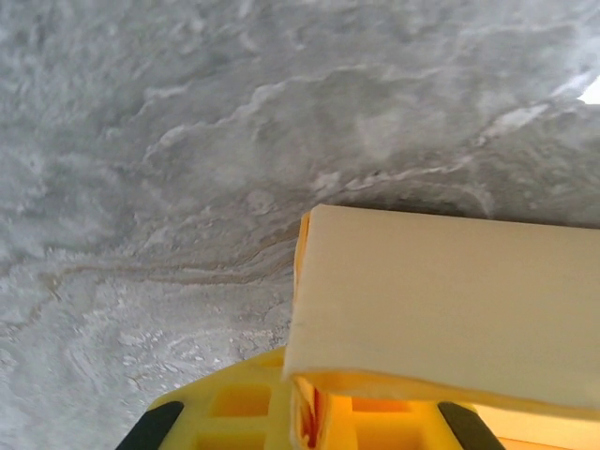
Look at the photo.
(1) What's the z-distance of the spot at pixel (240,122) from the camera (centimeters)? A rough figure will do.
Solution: About 7 cm from the camera.
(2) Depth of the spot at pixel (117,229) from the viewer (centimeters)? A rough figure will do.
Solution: It's roughly 9 cm from the lens.
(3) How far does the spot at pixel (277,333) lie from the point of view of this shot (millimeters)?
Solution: 113 mm from the camera.
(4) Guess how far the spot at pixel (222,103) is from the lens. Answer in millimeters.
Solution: Close to 65 mm.
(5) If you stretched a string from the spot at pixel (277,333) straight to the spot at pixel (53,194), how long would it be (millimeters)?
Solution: About 71 mm apart.
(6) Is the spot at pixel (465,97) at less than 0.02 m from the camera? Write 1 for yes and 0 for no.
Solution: 0
